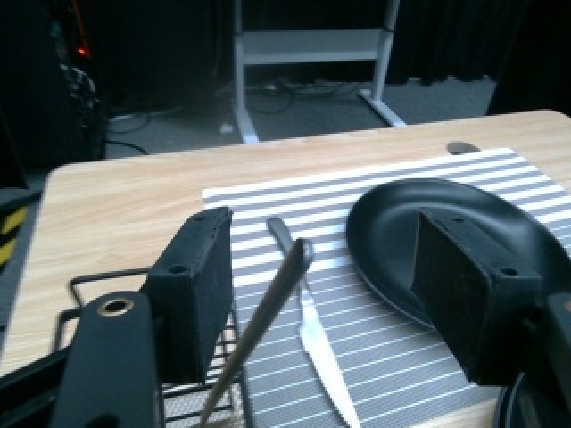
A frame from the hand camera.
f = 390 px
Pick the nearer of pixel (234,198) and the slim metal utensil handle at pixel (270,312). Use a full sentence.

Between pixel (234,198) and the slim metal utensil handle at pixel (270,312), the one closer to the camera is the slim metal utensil handle at pixel (270,312).

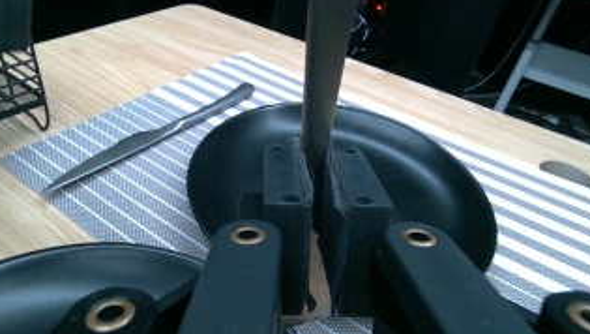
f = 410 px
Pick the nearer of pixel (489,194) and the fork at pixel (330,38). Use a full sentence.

Between pixel (489,194) and the fork at pixel (330,38), the one closer to the camera is the fork at pixel (330,38).

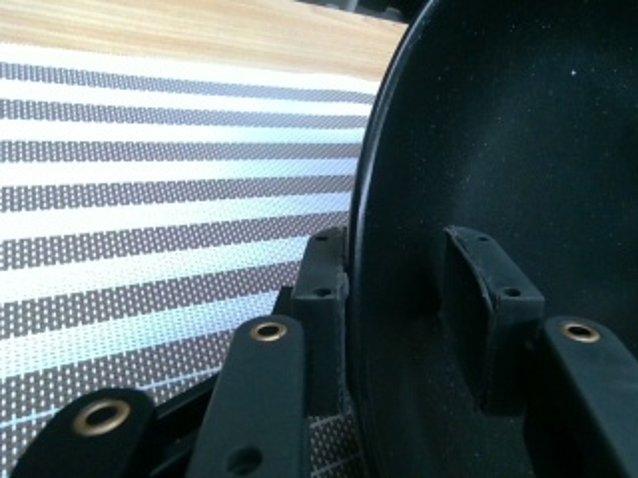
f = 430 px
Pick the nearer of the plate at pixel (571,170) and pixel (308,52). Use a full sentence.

Between the plate at pixel (571,170) and pixel (308,52), the one closer to the camera is the plate at pixel (571,170).

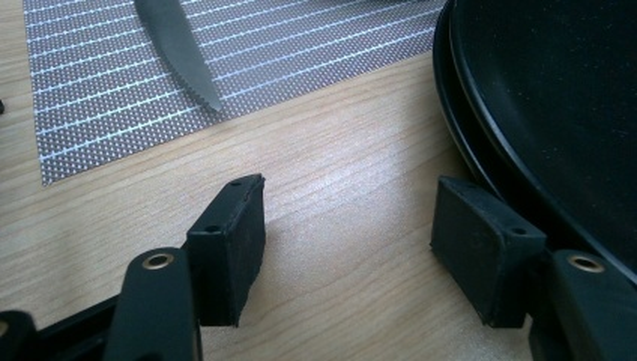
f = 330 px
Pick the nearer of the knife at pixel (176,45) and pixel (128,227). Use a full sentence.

Between the knife at pixel (176,45) and pixel (128,227), the one closer to the camera is pixel (128,227).

